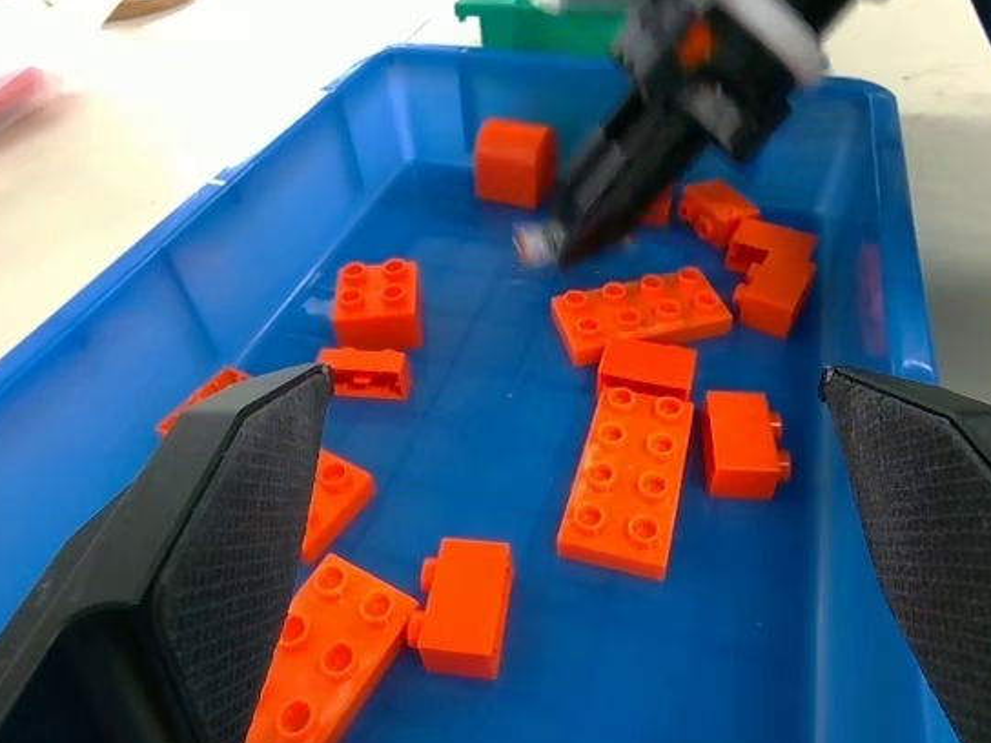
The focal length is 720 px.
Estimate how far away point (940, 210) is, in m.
0.332
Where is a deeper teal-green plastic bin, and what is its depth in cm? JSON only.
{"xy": [514, 22], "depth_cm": 34.6}
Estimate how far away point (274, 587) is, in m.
0.079
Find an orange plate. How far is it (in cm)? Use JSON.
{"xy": [627, 487], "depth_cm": 21.3}
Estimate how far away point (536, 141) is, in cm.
32.5
